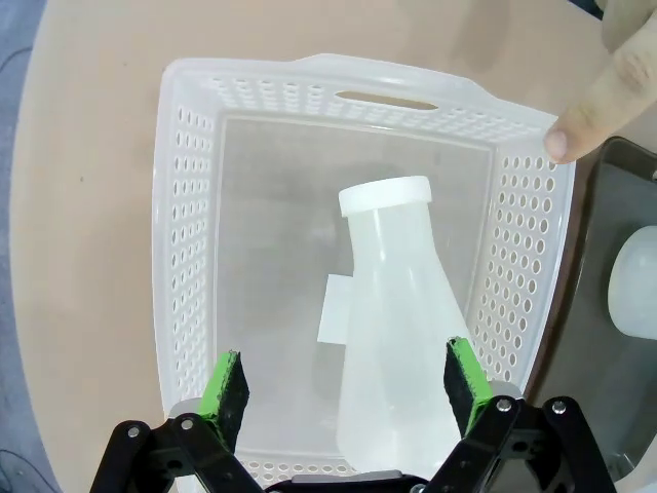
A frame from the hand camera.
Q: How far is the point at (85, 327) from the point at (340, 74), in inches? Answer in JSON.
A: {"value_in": 9.8}
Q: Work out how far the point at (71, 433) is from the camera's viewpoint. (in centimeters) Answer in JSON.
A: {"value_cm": 25.7}
